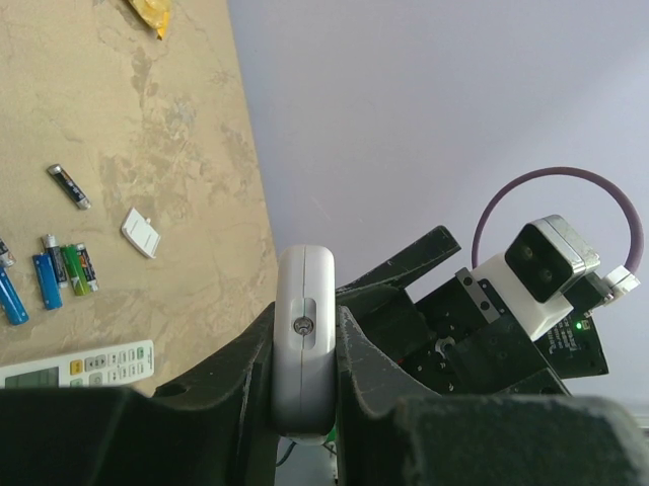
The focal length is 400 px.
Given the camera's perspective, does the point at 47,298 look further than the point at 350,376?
Yes

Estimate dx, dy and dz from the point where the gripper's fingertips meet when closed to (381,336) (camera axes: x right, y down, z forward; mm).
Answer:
(43, 39, 127)

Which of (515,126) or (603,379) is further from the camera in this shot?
(603,379)

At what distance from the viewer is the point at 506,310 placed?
0.841 feet

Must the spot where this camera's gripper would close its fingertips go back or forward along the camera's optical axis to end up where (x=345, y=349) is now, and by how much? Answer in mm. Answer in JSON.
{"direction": "back", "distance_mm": 50}

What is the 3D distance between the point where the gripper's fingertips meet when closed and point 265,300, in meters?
0.57

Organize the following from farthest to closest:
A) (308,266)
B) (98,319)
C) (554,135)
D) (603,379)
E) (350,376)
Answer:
(603,379), (554,135), (98,319), (308,266), (350,376)

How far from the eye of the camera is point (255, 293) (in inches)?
26.13

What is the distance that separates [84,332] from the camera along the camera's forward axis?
12.96 inches

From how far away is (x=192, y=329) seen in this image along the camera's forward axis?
47.9cm

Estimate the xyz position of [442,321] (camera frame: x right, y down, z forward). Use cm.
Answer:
(7.8, 5.2, 27.4)

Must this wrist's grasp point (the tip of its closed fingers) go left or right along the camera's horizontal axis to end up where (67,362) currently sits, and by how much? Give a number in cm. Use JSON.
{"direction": "left", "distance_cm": 18.7}

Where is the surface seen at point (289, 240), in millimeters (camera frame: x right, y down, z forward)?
(-84, -12, 800)

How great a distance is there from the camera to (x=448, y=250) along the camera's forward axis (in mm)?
262

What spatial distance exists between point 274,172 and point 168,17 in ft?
1.13

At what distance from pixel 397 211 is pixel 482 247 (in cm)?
17.1

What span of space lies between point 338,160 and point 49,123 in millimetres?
494

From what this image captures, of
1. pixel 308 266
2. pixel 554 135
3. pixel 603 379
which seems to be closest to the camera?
pixel 308 266

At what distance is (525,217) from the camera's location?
27.59 inches

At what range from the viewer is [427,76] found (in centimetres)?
67.9

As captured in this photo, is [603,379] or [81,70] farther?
[603,379]

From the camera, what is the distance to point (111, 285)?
14.28 inches

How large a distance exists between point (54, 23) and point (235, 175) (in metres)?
0.33

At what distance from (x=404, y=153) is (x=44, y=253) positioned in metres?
0.57

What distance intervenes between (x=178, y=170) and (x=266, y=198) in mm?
307

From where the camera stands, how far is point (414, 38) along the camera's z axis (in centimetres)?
67.0

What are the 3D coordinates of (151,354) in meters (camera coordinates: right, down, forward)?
(-0.172, 0.105, 0.377)
